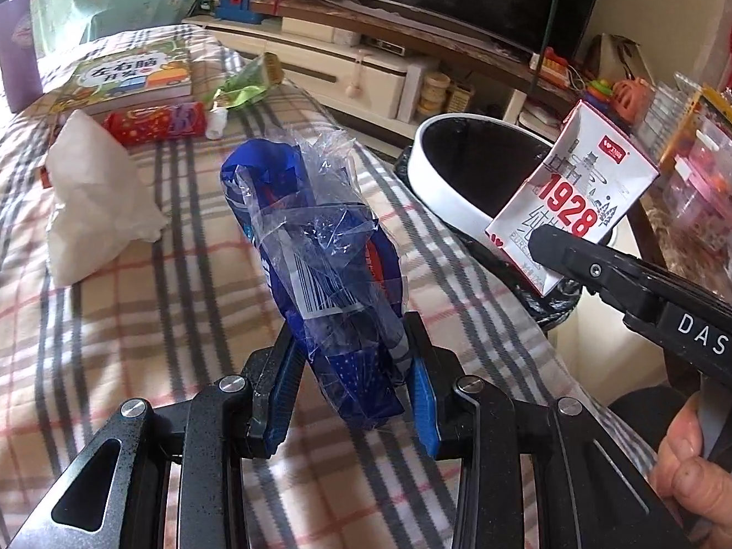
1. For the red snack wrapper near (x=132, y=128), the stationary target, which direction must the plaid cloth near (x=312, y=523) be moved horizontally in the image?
left
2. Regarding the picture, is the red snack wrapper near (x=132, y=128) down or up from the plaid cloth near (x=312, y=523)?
up
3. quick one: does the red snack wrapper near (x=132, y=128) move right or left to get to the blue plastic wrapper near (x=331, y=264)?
right
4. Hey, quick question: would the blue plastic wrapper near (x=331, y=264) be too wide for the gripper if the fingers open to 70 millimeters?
no
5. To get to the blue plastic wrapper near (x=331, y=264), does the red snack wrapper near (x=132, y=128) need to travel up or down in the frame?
down
